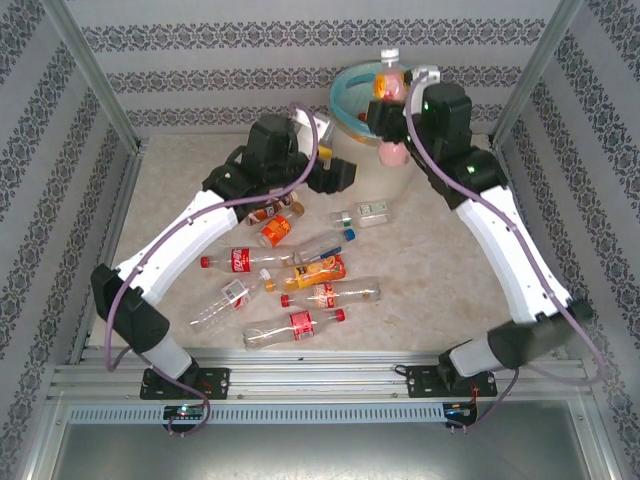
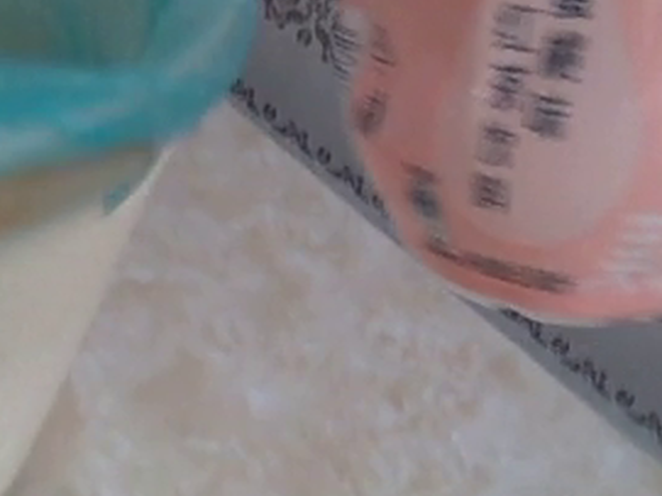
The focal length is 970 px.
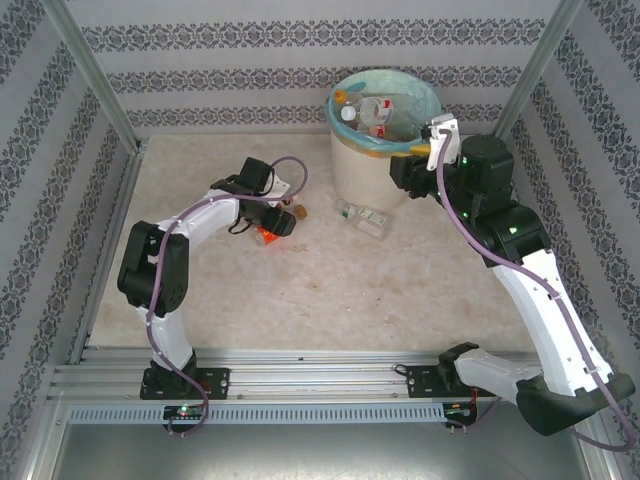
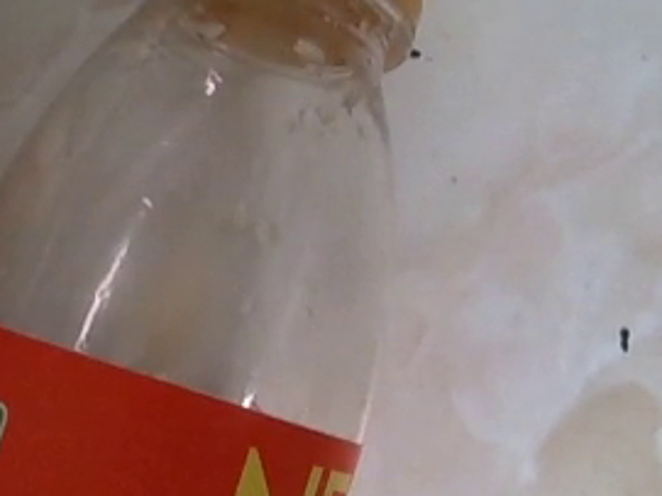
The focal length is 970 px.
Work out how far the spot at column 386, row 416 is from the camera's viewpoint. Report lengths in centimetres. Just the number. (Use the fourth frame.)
16
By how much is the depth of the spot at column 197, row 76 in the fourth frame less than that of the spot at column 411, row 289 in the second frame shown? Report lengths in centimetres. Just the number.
55
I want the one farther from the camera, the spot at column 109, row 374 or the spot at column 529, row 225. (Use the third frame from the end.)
spot at column 109, row 374
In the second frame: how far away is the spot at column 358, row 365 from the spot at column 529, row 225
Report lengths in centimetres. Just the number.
48
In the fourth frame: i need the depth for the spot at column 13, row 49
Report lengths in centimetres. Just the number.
15
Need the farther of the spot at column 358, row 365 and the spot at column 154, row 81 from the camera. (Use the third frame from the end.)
spot at column 358, row 365
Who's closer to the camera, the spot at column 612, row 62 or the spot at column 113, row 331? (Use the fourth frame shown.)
spot at column 113, row 331
